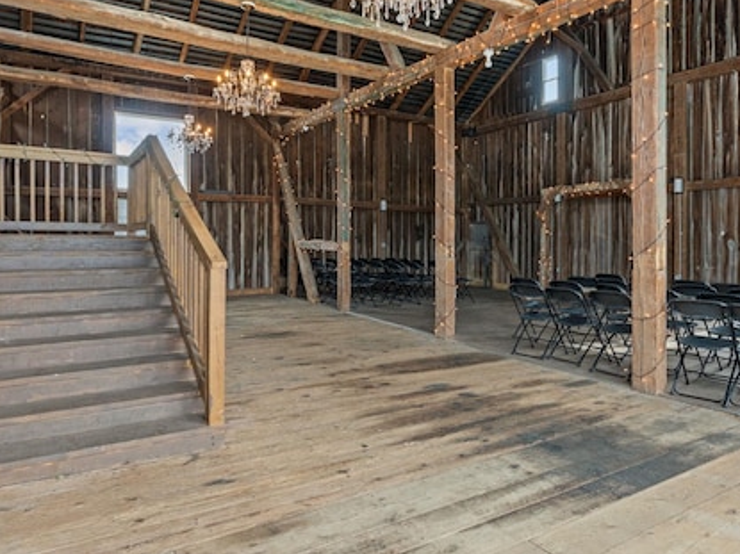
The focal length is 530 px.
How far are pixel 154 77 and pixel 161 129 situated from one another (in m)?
1.01

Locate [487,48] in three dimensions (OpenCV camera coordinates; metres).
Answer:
(1.35, -2.61, 5.90)

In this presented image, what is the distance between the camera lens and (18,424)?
3.10 m

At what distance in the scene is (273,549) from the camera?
2.21 m

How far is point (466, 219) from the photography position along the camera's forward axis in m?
14.1

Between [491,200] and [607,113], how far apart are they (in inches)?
145

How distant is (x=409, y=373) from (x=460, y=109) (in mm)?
10504

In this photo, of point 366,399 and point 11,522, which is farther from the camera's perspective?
point 366,399

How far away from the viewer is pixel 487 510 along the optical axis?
2.47 m

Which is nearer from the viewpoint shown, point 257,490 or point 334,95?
point 257,490

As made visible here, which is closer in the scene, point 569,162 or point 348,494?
point 348,494

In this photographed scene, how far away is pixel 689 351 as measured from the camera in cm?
579

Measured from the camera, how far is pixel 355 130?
13193mm

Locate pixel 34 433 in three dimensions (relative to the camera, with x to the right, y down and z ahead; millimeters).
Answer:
(-1864, 869, 3130)

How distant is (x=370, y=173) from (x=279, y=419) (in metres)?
10.3

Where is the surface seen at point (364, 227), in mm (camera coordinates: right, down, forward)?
(-110, -1265, 13274)

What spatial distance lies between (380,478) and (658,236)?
10.0 ft

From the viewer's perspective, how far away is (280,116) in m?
11.5

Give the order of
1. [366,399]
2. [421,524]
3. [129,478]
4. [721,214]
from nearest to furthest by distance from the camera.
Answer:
[421,524], [129,478], [366,399], [721,214]

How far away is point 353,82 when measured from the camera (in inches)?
445

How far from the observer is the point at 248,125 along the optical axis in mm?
11525

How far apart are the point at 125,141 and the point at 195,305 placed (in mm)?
8480

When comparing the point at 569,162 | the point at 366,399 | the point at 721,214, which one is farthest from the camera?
the point at 569,162
